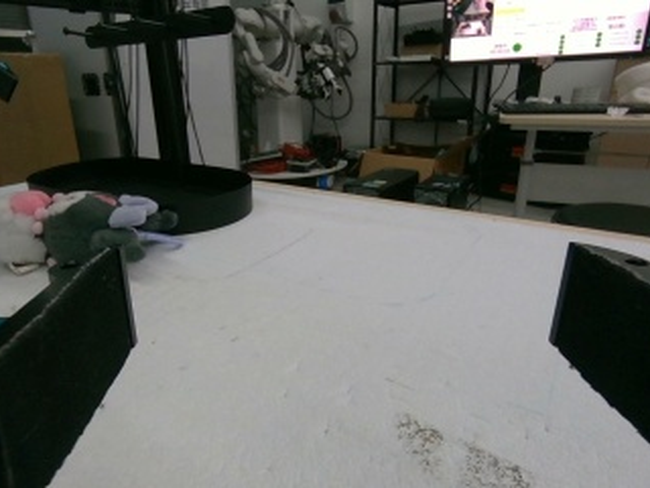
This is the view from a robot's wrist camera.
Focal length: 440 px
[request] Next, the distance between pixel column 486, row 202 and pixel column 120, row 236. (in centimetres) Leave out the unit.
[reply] 256
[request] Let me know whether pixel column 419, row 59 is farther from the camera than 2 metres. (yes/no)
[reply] yes
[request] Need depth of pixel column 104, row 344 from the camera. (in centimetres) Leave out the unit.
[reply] 8
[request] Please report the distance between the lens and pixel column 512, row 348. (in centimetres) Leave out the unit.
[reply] 23
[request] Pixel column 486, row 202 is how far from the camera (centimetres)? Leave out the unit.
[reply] 262
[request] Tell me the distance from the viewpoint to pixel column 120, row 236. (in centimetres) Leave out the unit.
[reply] 30
